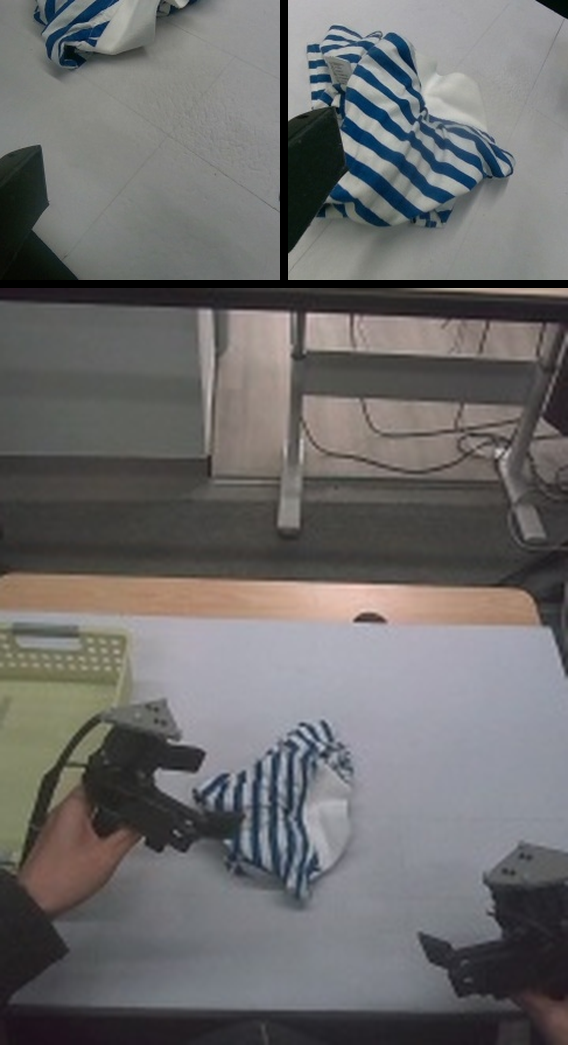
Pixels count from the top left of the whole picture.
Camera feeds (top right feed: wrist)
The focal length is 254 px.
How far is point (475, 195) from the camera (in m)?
0.224
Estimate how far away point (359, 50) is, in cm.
21.3
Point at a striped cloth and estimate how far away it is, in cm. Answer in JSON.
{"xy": [401, 133], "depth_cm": 17.3}
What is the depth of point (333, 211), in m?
0.166
